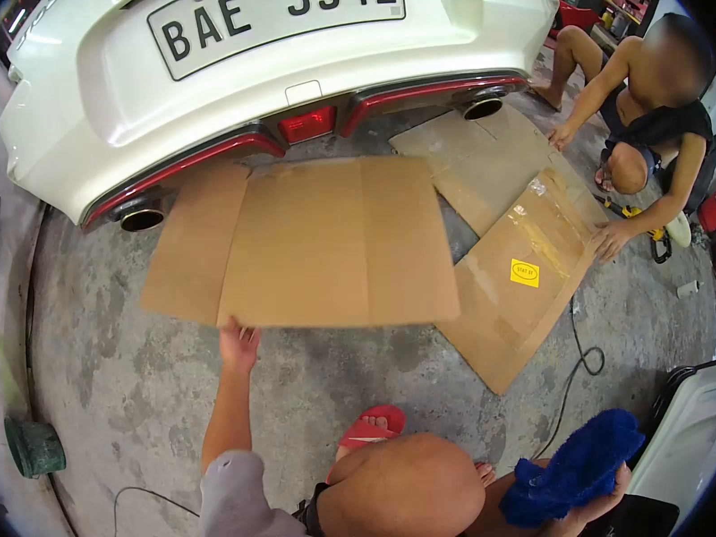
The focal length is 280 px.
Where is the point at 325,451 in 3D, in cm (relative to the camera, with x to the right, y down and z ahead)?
(-7.5, 44.9, 56.2)

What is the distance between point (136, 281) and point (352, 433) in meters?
0.827

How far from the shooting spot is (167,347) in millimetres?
639

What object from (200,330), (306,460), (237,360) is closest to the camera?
(237,360)

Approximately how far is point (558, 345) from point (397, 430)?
527 mm

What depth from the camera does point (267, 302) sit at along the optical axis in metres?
0.580

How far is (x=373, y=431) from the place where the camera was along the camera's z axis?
535 mm

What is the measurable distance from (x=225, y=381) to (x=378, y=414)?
13.33 inches

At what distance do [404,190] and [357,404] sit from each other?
56.4 centimetres

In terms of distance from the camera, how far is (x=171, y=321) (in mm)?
672

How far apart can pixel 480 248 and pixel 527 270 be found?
16.0 centimetres

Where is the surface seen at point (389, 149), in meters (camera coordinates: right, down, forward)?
(0.103, -0.382, 0.825)

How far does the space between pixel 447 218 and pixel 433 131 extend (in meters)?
0.352

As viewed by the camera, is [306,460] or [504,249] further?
[504,249]

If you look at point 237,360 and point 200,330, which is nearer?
point 237,360

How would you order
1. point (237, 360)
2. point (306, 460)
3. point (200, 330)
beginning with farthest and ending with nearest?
point (200, 330)
point (306, 460)
point (237, 360)

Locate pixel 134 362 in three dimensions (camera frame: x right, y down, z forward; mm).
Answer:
(-704, 303, 618)

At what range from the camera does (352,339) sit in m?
0.648

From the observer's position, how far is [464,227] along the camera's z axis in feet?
2.420

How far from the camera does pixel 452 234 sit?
73.1cm

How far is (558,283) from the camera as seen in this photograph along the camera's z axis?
26.00 inches

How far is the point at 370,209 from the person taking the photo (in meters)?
0.688
